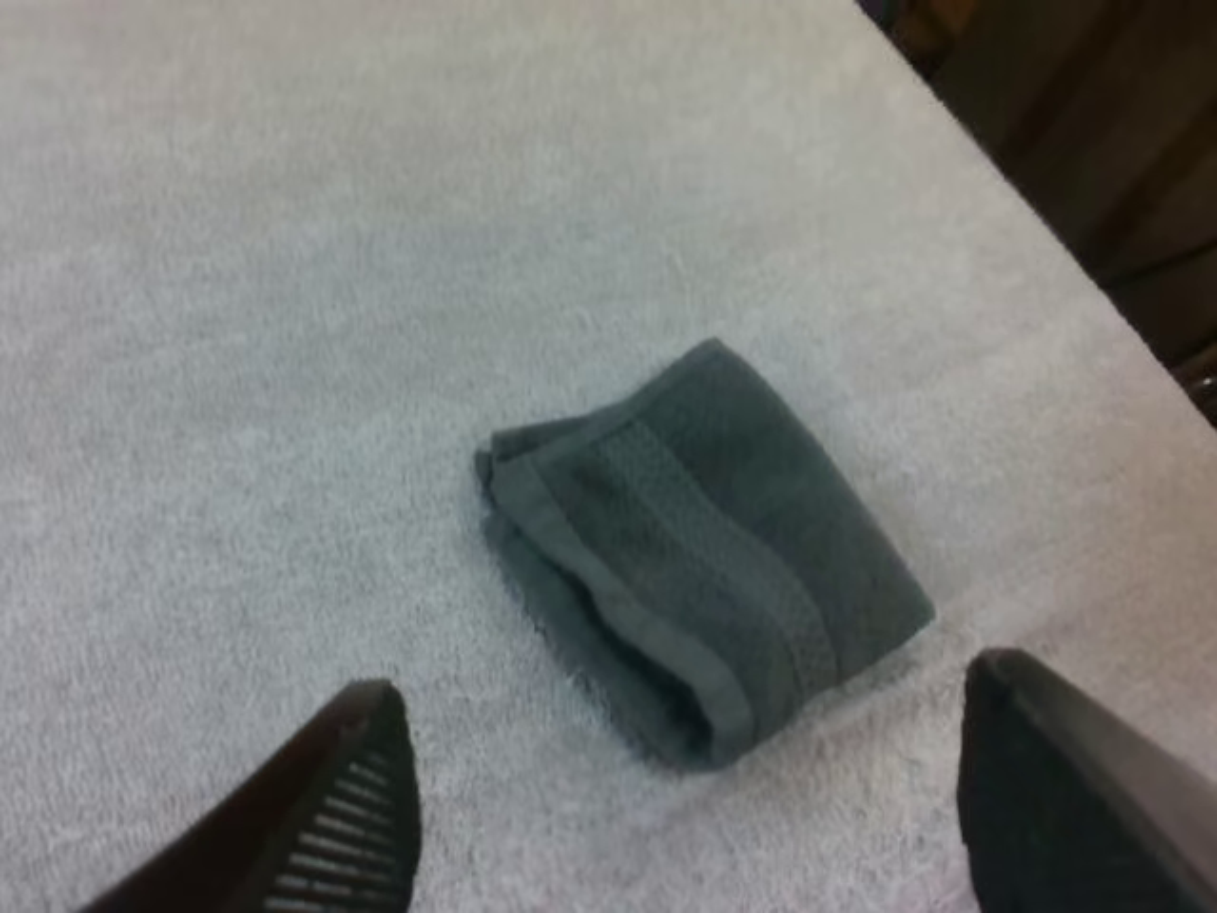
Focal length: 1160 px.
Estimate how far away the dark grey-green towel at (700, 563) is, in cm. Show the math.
Actual size ~ 12.9 cm
Endpoints: (595, 413), (801, 705)
Size in the image = sqrt((801 - 595)**2 + (705 - 413)**2) = 357 px
Depth = focal length * actual size / size in the image = 1160 * 12.9 / 357 = 41.9 cm
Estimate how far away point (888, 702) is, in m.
0.41
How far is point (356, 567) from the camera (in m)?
0.37
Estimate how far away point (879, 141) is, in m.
0.59
